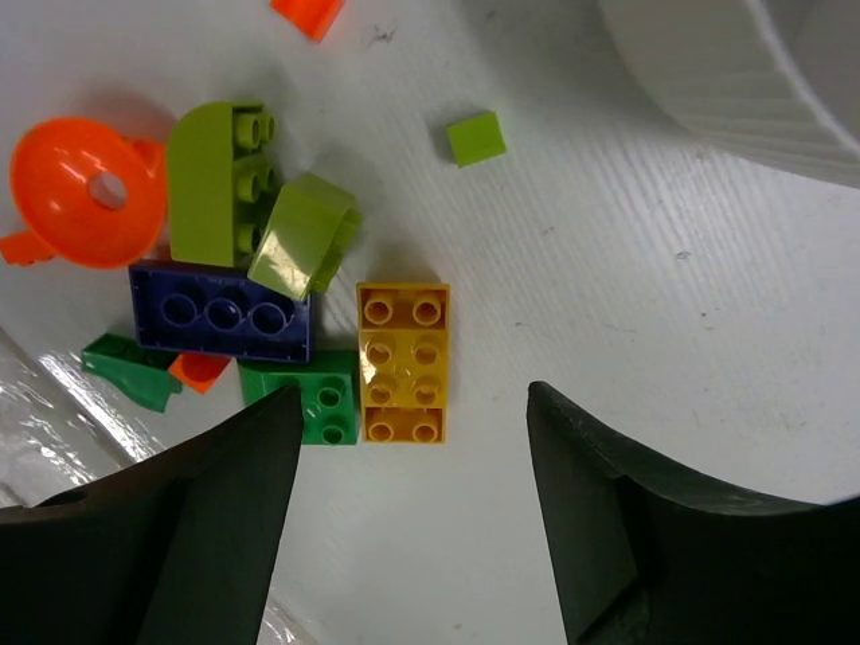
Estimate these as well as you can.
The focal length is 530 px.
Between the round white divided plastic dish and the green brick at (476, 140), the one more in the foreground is the round white divided plastic dish.
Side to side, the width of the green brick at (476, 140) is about 0.016 metres.
